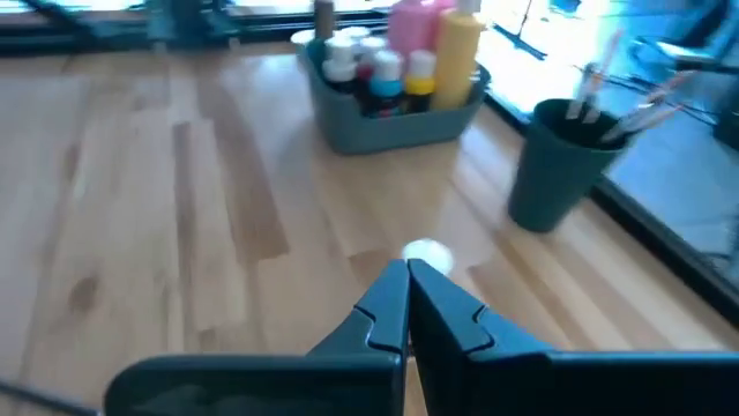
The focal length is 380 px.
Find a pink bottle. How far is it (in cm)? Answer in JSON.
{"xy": [412, 27], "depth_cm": 38.8}
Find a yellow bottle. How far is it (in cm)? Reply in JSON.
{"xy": [458, 52], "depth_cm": 38.7}
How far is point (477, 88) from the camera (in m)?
0.424
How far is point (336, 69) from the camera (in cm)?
40.6
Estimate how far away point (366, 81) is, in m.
0.408
